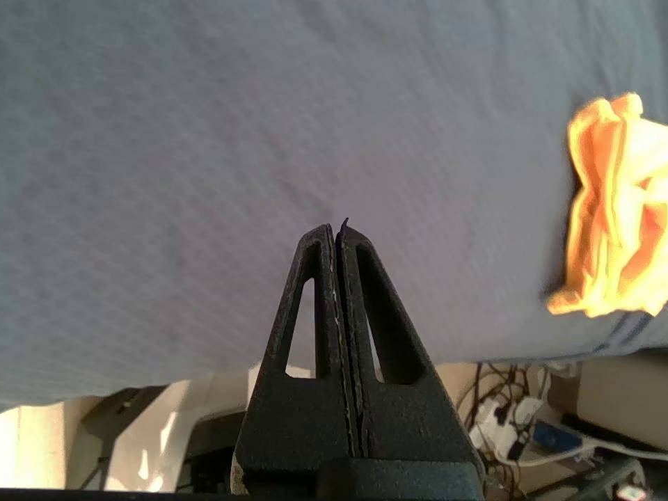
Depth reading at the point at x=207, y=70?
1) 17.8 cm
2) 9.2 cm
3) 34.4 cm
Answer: 1) 17.8 cm
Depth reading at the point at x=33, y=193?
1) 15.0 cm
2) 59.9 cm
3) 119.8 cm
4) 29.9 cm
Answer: 1) 15.0 cm
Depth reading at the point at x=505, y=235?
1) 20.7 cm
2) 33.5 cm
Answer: 2) 33.5 cm
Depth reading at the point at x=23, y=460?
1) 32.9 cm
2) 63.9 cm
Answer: 2) 63.9 cm
